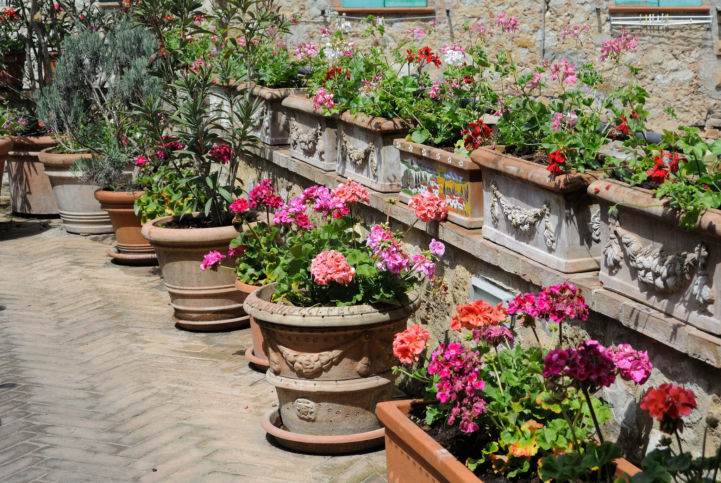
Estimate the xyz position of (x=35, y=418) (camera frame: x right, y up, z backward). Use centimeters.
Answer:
(-174, -94, -380)

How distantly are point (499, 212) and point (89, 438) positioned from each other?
230 centimetres

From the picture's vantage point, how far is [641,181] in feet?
8.07

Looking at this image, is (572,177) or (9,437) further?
(9,437)

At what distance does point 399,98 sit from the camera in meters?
3.98

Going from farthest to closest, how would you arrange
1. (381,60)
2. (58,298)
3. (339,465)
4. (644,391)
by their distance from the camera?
(58,298) > (381,60) > (339,465) > (644,391)

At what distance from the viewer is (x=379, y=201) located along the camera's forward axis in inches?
160

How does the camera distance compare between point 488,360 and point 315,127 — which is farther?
point 315,127

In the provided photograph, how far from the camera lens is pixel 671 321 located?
2.27 m

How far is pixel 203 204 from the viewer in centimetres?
539

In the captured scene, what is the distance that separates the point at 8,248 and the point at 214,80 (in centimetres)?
321

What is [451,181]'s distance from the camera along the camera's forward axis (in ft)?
11.6

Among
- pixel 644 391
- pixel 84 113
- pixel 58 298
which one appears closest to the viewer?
pixel 644 391

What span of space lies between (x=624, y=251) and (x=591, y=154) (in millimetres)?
496

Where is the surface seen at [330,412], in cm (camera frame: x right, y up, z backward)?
(-14, -80, -334)

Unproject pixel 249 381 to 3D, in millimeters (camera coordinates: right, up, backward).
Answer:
(-656, -827, -4211)

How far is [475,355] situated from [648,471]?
2.61 feet

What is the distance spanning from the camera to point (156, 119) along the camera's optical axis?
18.2 ft

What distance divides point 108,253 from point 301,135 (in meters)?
2.66

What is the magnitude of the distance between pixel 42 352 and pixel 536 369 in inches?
138

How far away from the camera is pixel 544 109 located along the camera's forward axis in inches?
123

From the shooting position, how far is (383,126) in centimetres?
396

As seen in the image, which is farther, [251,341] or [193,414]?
[251,341]
